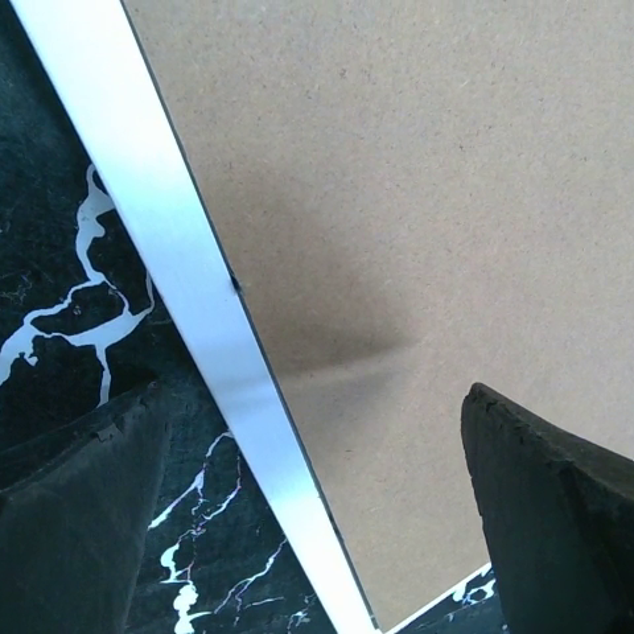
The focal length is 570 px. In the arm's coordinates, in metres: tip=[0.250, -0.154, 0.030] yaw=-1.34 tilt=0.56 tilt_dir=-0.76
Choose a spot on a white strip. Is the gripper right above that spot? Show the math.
White strip: pixel (82, 36)
Spot straight below the gripper: (298, 370)
Gap right in the image ≈ -0.038 m
Gap up in the image ≈ 0.084 m
Image right, in the arm's axes = (cos(yaw), sin(yaw)) = (cos(-1.34), sin(-1.34)) = (0.229, -0.973)
Image up, in the arm's axes = (-sin(yaw), cos(yaw)) = (0.973, 0.229)
Move = gap right × image right + gap up × image up = -0.038 × (0.229, -0.973) + 0.084 × (0.973, 0.229) = (0.073, 0.056) m
Target = tip + move = (0.250, -0.154) + (0.073, 0.056) = (0.323, -0.098) m
Length of the move = √(0.073² + 0.056²) = 0.092 m
Lined up (within 0.02 m)? 0.092 ≥ 0.02, so no
